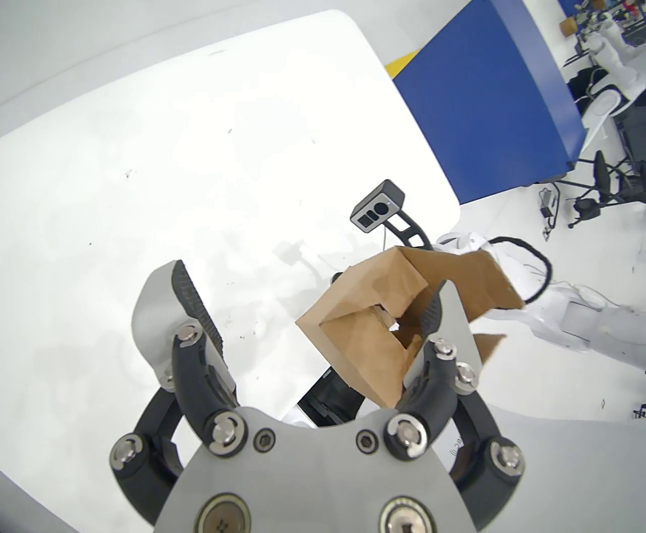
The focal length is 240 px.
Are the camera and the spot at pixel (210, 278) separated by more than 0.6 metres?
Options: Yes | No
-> No
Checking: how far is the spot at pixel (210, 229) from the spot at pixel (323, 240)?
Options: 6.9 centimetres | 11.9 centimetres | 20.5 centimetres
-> 20.5 centimetres
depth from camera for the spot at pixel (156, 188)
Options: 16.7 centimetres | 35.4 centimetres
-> 35.4 centimetres
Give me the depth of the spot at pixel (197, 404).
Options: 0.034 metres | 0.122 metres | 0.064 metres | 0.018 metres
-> 0.064 metres
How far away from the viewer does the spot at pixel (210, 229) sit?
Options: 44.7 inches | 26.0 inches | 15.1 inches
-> 15.1 inches
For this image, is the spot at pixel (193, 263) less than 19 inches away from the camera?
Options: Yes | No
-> Yes
